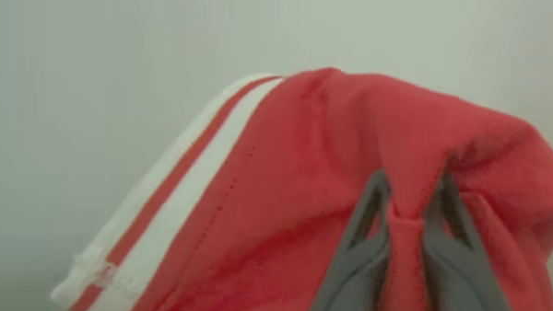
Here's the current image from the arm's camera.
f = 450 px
| closer to viewer the point at [4, 180] vs the point at [507, 46] | the point at [4, 180] |
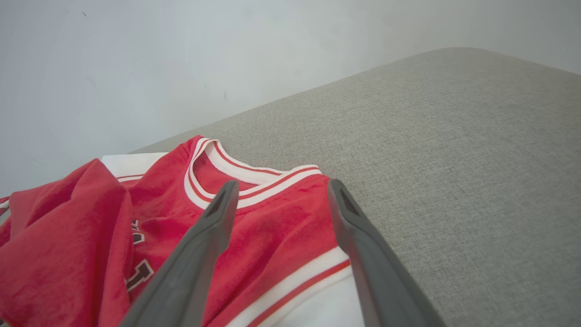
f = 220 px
| closer to viewer the point at [322, 133] vs the point at [58, 90] | the point at [322, 133] |
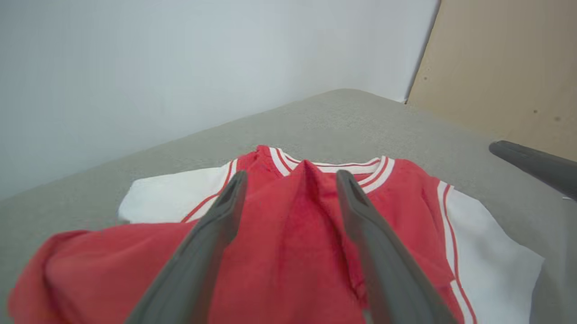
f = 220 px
| closer to viewer the point at [274, 151] vs the point at [202, 42] | the point at [274, 151] |
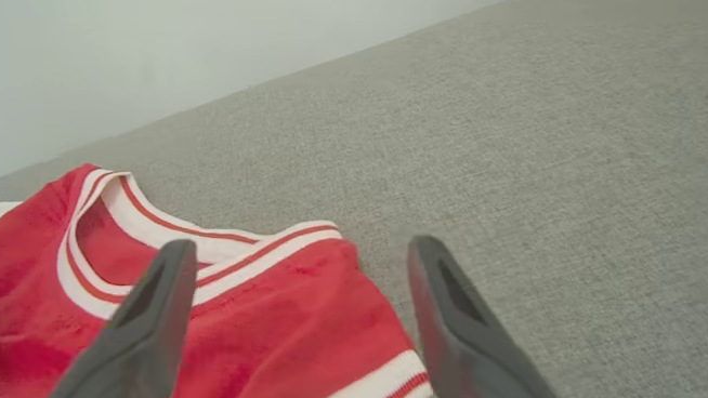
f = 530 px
| closer to viewer the point at [75, 213] vs the point at [292, 81] | the point at [75, 213] |
